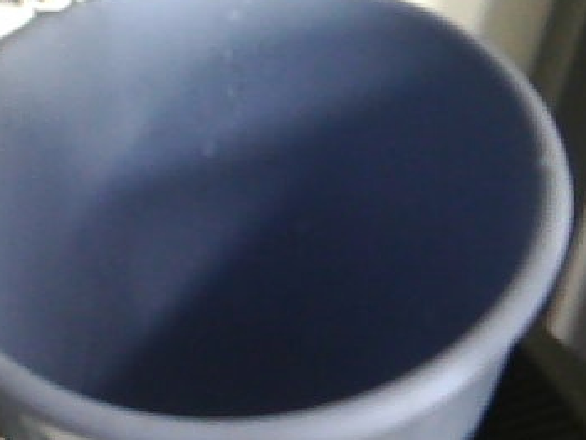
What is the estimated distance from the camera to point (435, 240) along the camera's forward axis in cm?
12.7

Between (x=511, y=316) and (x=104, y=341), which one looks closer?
(x=511, y=316)

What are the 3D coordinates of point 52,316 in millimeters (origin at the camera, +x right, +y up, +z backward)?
(-37, -15, -127)

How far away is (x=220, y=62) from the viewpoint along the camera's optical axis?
0.130 m

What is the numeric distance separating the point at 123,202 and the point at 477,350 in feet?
0.236

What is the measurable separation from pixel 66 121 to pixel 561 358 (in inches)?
2.95

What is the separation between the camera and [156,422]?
76 mm

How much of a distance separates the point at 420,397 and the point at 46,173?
0.223 feet

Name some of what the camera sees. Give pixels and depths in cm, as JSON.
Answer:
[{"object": "ribbed pale blue cup", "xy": [244, 308], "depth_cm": 15.7}]

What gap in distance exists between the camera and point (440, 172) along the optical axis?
0.122 m

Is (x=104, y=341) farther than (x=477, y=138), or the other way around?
(x=104, y=341)

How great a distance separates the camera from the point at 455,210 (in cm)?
12.1

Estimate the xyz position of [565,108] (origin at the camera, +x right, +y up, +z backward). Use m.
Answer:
(0.104, 0.043, -0.321)

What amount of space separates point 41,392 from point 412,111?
0.231 feet

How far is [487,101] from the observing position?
11.2 cm

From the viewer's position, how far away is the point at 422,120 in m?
0.123

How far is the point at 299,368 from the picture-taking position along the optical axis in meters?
0.160
